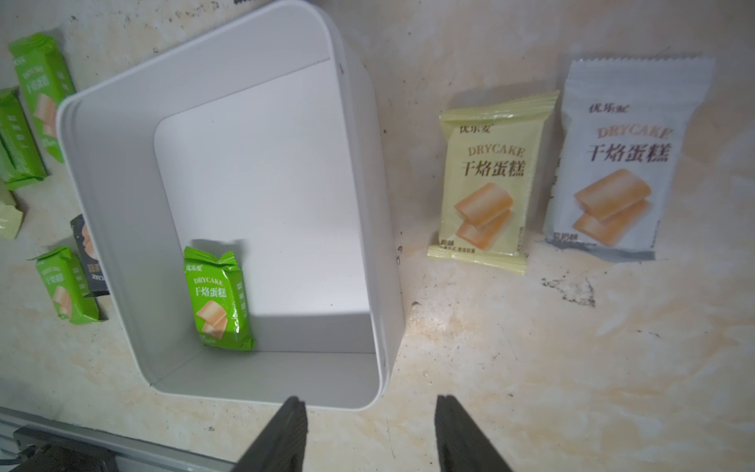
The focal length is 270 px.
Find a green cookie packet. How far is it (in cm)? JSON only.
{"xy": [213, 276], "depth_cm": 19.9}
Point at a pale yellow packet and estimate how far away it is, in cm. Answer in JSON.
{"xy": [494, 135], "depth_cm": 13.5}
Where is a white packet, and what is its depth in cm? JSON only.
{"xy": [630, 100], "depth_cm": 11.9}
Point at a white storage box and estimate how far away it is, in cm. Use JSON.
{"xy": [224, 146], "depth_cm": 19.0}
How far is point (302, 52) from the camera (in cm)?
14.8
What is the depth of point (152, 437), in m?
0.304
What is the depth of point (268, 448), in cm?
6.6
